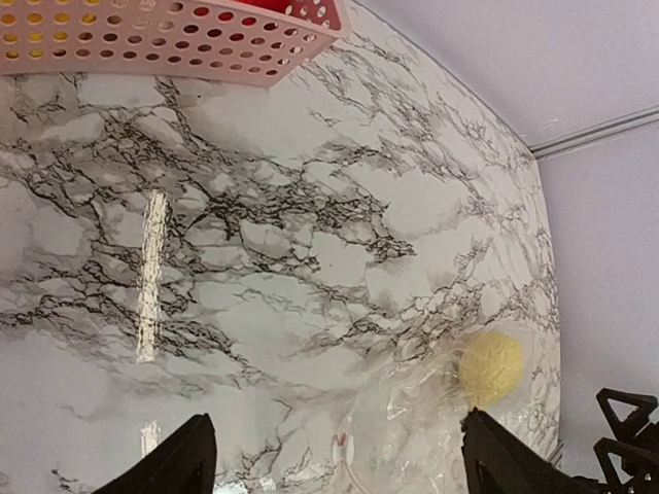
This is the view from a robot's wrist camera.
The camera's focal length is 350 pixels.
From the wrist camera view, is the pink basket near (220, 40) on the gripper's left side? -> Yep
